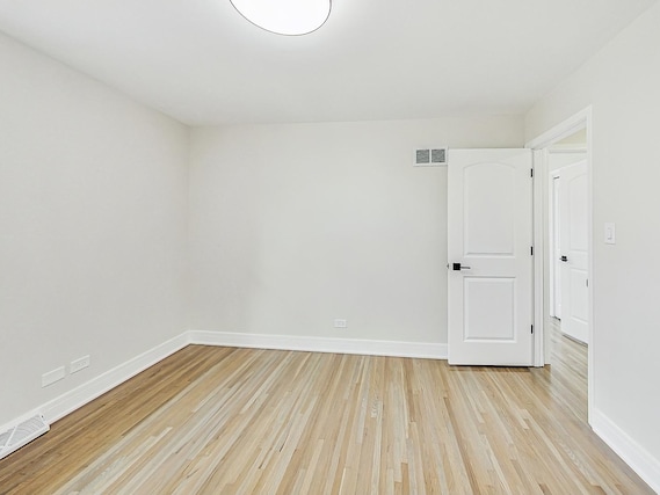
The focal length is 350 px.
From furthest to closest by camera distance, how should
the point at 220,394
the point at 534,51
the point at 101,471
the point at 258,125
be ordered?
the point at 258,125, the point at 220,394, the point at 534,51, the point at 101,471

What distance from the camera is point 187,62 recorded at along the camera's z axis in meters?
2.46

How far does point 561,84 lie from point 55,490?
410 cm

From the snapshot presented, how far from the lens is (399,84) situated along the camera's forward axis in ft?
9.12

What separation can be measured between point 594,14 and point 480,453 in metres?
2.49

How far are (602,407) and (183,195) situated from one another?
407 cm

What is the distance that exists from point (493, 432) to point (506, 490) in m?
0.54

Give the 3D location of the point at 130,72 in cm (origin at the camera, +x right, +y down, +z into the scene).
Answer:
(-147, -129, 261)

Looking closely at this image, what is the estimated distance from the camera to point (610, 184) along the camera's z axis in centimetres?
214

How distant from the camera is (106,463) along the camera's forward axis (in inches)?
77.0

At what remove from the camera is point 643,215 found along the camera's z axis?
1.87 metres

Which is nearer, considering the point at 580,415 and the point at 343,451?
the point at 343,451

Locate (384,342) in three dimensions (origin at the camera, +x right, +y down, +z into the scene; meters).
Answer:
(0.57, 1.00, 3.73)

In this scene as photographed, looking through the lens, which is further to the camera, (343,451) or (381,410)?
(381,410)

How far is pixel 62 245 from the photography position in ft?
8.15

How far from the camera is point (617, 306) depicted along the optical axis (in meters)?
2.08

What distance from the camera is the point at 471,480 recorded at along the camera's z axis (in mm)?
1827

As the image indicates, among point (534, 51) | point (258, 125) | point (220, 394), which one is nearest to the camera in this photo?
point (534, 51)

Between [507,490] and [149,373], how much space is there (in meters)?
2.91

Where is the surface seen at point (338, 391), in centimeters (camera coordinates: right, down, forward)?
(7, 117, 288)

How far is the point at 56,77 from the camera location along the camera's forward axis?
95.3 inches

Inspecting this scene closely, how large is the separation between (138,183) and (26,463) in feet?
7.15
